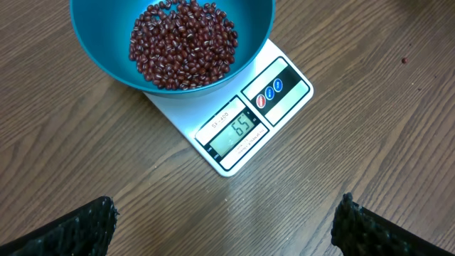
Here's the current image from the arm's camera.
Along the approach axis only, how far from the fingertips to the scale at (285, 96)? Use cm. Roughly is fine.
About 19 centimetres
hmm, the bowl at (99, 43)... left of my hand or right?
Left
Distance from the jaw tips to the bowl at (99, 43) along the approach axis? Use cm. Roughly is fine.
About 14 centimetres
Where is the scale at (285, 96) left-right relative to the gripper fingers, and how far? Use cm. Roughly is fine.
Right 7 centimetres
